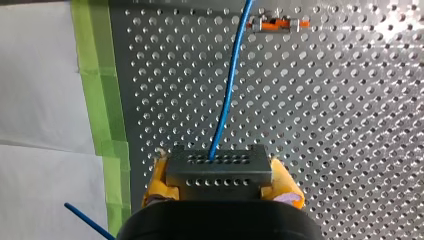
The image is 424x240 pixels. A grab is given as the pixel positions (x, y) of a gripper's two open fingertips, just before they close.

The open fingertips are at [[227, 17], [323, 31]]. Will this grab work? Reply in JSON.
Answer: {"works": true}

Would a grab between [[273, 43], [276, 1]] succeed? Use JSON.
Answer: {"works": true}

